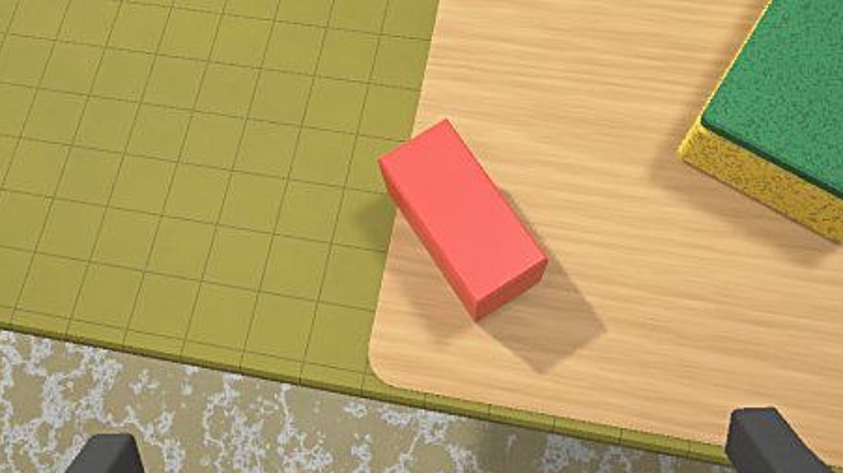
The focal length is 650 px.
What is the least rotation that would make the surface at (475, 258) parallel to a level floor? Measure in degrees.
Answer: ~0°
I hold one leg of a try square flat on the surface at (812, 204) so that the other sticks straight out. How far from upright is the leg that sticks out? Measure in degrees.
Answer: ~90°
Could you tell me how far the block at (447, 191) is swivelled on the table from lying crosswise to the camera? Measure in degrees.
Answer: ~58°
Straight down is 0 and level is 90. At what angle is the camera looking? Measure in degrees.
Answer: ~19°
